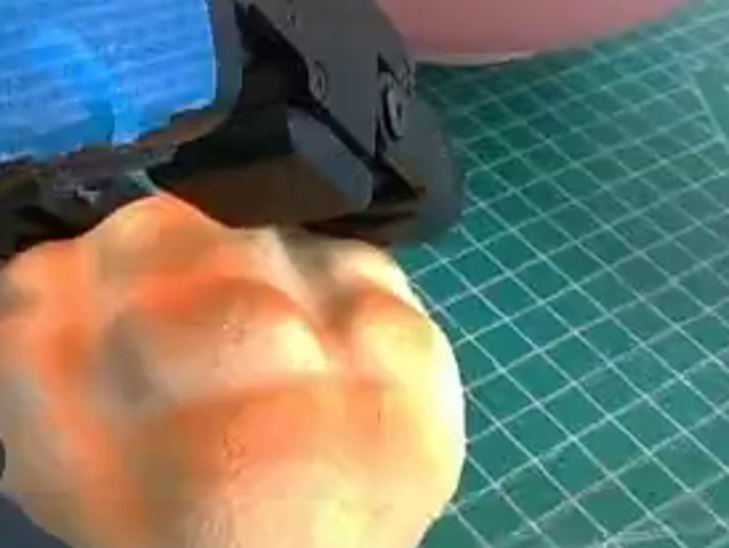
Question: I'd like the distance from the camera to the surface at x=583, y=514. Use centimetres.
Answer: 18.0 centimetres.

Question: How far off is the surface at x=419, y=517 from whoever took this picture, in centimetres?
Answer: That's 13.5 centimetres.

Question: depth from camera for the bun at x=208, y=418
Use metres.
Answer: Its depth is about 0.122 metres.

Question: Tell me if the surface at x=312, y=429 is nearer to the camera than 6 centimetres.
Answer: No.

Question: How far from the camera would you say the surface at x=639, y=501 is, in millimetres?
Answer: Maybe 184 millimetres.

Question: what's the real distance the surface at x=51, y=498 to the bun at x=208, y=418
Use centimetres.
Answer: Approximately 2.2 centimetres.

